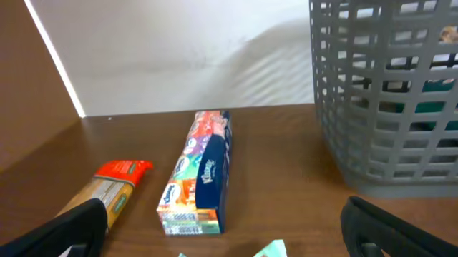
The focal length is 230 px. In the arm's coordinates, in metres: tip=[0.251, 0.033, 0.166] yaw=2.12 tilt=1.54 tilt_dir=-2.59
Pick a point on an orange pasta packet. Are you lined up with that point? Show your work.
Orange pasta packet: pixel (107, 189)
Where the gripper would land if lowered straight down: below the image
Gap right in the image ≈ -0.196 m
Gap up in the image ≈ 0.191 m
Image right, in the arm's axes = (cos(yaw), sin(yaw)) = (cos(2.12), sin(2.12)) = (-0.522, 0.853)
Image up, in the arm's axes = (-sin(yaw), cos(yaw)) = (-0.853, -0.522)
Move = gap right · image right + gap up · image up = -0.196 · (-0.522, 0.853) + 0.191 · (-0.853, -0.522) = (-0.061, -0.267) m
Target = tip + move = (0.251, 0.033) + (-0.061, -0.267) = (0.190, -0.234) m
Length of the move = √((-0.061)² + (-0.267)²) = 0.274 m
Lined up (within 0.02 m)? 0.274 ≥ 0.02, so no
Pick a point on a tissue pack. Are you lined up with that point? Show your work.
Tissue pack: pixel (200, 175)
Where the gripper would land if lowered straight down: below the image
Gap right in the image ≈ -0.051 m
Gap up in the image ≈ 0.174 m
Image right, in the arm's axes = (cos(yaw), sin(yaw)) = (cos(2.12), sin(2.12)) = (-0.522, 0.853)
Image up, in the arm's axes = (-sin(yaw), cos(yaw)) = (-0.853, -0.522)
Move = gap right · image right + gap up · image up = -0.051 · (-0.522, 0.853) + 0.174 · (-0.853, -0.522) = (-0.122, -0.134) m
Target = tip + move = (0.251, 0.033) + (-0.122, -0.134) = (0.129, -0.101) m
Length of the move = √((-0.122)² + (-0.134)²) = 0.181 m
Lined up (within 0.02 m)? 0.181 ≥ 0.02, so no
